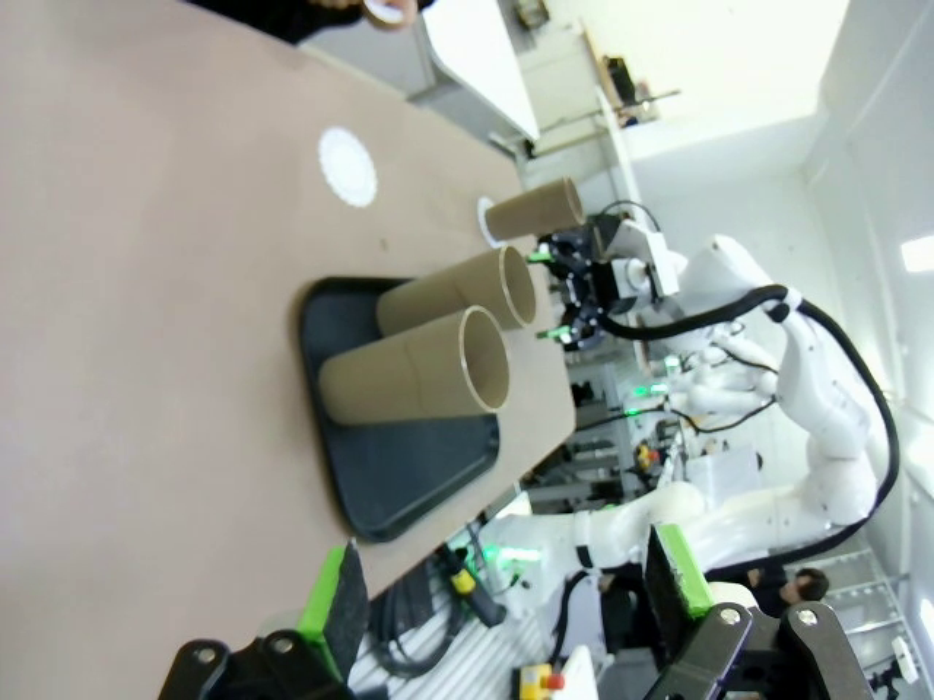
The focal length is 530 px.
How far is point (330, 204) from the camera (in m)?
0.54
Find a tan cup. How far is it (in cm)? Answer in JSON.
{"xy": [442, 368], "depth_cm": 39.1}
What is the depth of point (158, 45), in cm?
34.9
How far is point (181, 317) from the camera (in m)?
0.35
